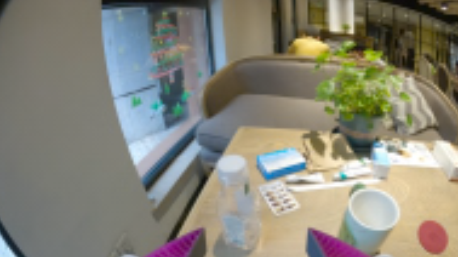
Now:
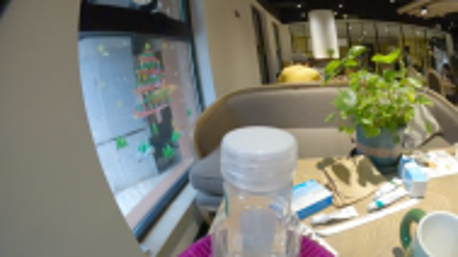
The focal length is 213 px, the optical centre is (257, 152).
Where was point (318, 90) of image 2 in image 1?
[323, 66]
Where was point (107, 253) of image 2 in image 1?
[118, 199]
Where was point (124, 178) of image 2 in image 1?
[133, 132]
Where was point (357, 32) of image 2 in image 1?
[376, 13]
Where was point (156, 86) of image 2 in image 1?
[170, 50]
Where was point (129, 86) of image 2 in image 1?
[146, 50]
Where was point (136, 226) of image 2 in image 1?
[144, 176]
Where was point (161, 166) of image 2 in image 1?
[168, 121]
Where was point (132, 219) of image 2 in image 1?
[140, 169]
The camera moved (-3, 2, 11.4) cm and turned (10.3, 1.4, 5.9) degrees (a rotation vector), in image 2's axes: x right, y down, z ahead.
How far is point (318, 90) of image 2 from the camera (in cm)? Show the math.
In image 1: (323, 66)
Lens distortion: too large to triangulate
Depth by eye ~ 138.0 cm
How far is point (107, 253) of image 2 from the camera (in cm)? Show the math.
In image 1: (118, 199)
Lens distortion: too large to triangulate
Depth by eye ~ 51.0 cm
